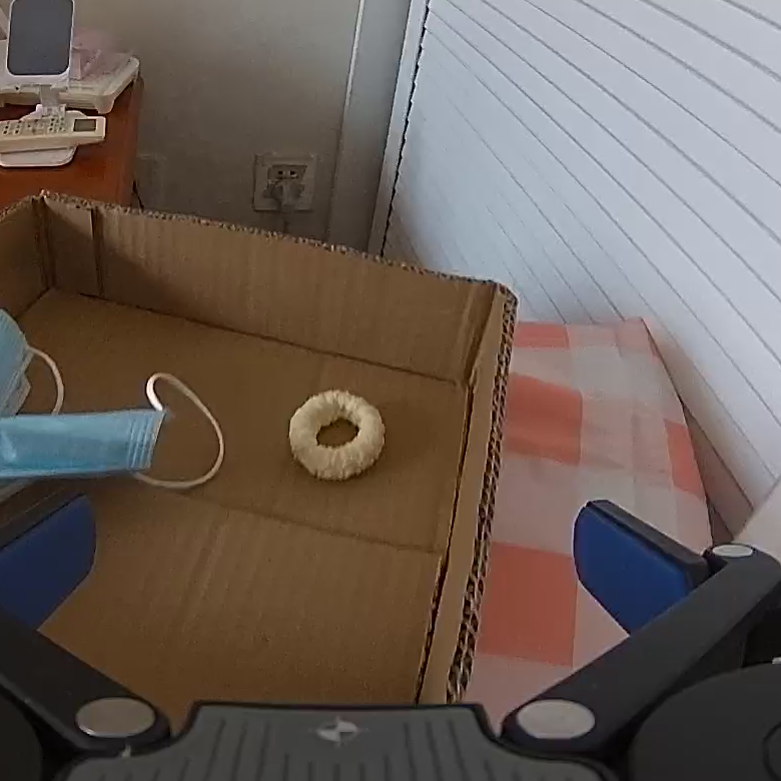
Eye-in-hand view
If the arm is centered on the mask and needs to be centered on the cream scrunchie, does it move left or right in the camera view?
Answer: right
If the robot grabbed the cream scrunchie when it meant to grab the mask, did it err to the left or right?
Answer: right
